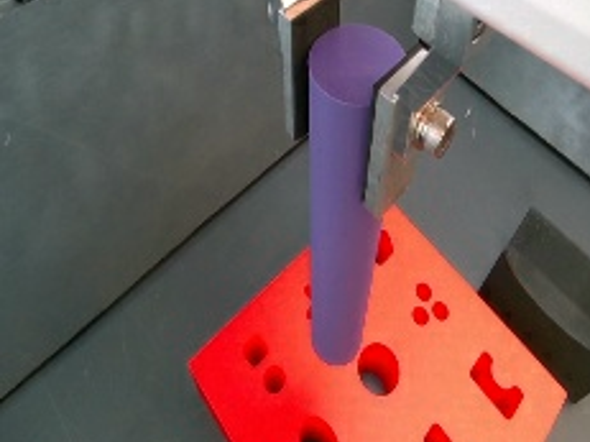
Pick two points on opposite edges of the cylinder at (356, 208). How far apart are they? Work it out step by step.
Actual size: about 15.3 cm
Edges: (356, 26), (356, 353)
Size in pixels = 353 - 26 = 327 px
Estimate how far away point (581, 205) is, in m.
0.51
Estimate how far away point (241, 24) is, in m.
0.45
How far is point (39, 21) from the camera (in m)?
0.34
